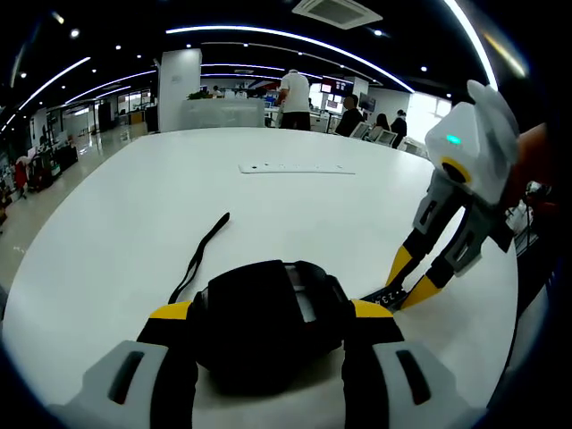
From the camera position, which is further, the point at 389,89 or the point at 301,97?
the point at 389,89

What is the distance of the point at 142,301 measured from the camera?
125mm

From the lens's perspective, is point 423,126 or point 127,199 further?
point 423,126

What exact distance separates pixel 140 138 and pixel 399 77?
21.287 ft

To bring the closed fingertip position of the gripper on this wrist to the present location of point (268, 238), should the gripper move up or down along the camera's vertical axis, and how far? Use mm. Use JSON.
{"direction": "up", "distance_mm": 34}

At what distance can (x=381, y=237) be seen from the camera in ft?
0.80

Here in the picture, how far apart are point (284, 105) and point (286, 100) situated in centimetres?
9.5

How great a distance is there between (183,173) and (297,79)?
2761 mm

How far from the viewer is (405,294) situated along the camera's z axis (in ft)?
0.48

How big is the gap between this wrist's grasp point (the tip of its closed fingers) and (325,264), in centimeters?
9.2

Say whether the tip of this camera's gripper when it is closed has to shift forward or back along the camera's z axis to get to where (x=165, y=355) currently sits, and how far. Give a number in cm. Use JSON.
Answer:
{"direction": "back", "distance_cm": 6.8}

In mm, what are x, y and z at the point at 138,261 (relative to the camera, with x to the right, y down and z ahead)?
(-150, 47, 158)

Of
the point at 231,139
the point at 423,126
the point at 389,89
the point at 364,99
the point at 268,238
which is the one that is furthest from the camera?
the point at 389,89

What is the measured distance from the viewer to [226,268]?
17.5 cm

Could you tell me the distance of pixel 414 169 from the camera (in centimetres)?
71.5

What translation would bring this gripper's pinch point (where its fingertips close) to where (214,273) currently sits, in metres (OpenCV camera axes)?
(-0.064, -0.006, 0.052)

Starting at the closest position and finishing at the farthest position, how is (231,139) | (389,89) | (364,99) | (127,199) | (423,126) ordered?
(127,199), (231,139), (364,99), (423,126), (389,89)

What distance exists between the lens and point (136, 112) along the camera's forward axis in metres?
3.77

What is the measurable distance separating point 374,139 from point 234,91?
4.39m

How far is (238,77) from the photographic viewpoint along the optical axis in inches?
200.53

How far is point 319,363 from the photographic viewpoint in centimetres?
10.8

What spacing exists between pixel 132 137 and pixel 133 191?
18.027 ft

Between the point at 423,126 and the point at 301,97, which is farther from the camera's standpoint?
the point at 423,126

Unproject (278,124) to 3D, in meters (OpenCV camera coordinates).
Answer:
(0.008, -1.513, 2.819)

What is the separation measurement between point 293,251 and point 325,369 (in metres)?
0.13

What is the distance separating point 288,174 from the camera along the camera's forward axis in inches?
15.19

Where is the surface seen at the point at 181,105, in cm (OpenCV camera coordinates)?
(-48.9, -57.3, 74.7)
